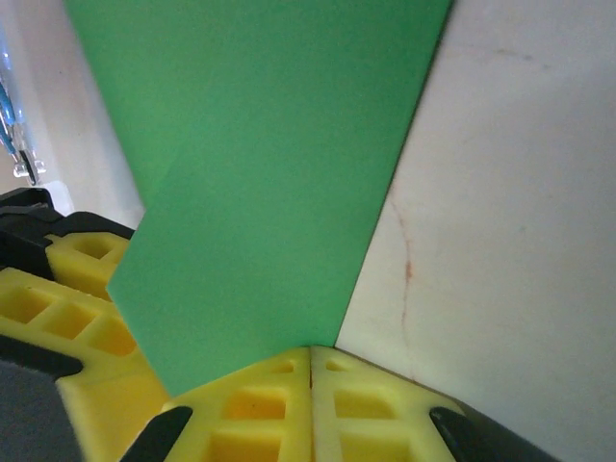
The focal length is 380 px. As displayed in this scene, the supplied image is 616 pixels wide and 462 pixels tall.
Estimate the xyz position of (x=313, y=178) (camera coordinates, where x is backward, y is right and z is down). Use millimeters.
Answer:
(-70, 1, -10)

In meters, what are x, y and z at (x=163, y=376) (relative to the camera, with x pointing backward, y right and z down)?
(-0.092, -0.035, 0.036)

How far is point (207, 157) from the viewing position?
0.08 metres

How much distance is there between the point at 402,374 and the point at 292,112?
0.178 feet

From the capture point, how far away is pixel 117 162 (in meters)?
0.18

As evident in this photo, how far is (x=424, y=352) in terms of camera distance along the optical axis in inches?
2.67

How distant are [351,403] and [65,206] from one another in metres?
0.37

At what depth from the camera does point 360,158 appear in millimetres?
63

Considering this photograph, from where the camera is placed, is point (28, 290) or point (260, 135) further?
point (28, 290)

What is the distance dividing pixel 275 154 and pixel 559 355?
0.05 metres

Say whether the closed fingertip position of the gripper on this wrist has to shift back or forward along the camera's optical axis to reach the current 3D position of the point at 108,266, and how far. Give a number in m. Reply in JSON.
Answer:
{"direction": "forward", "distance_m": 0.018}

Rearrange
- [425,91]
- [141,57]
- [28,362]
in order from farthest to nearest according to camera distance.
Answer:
[141,57], [28,362], [425,91]

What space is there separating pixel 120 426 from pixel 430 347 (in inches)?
2.86

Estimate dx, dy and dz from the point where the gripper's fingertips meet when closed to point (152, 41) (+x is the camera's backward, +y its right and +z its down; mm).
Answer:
(-15, -46, -89)

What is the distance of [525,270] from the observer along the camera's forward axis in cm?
5.0

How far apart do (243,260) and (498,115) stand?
0.06 meters

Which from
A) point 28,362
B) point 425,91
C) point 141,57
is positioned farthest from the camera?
point 141,57

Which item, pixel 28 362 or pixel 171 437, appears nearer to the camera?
pixel 171 437

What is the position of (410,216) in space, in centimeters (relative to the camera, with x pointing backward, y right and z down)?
(-6.1, 1.7, -0.2)

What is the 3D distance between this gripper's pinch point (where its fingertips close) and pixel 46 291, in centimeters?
7.0

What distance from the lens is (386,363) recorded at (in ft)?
0.25

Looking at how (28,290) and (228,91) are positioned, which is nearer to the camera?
(228,91)

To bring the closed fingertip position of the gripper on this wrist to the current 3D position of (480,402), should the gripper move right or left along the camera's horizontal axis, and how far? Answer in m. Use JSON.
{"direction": "right", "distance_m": 0.028}

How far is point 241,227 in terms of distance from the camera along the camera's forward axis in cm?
8.0

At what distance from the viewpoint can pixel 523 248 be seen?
0.160ft

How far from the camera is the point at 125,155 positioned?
163 mm

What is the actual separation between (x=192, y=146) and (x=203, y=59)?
0.03m
